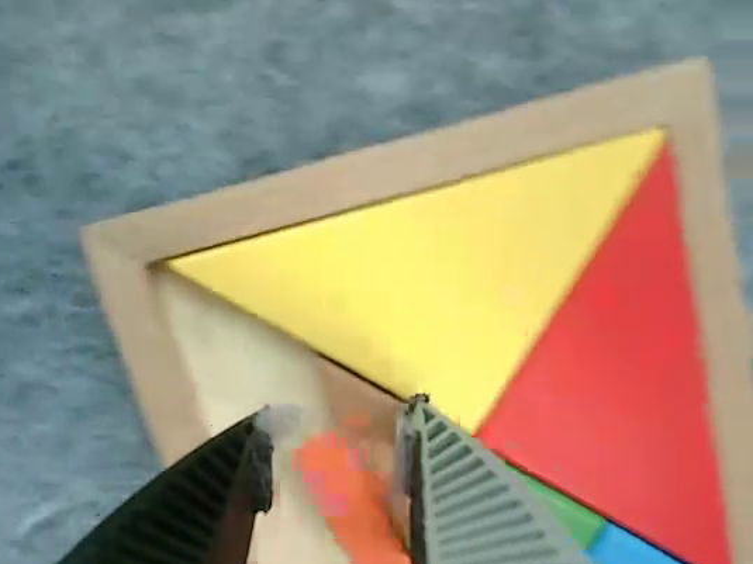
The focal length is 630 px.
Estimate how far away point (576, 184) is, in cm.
11.7
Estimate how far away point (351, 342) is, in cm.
12.3
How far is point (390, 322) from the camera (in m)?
0.122
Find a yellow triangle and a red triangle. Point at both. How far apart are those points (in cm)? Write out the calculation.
Yellow triangle: at (429, 293), depth: about 12.1 cm
Red triangle: at (601, 414), depth: about 12.8 cm
Gap in the image plane: about 4.3 cm
Depth gap = 12.8 - 12.1 = 0.7 cm
Straight-line distance = sqrt(gap in the image plane^2 + depth gap^2) = sqrt(4.3^2 + 0.7^2) = 4.4 cm
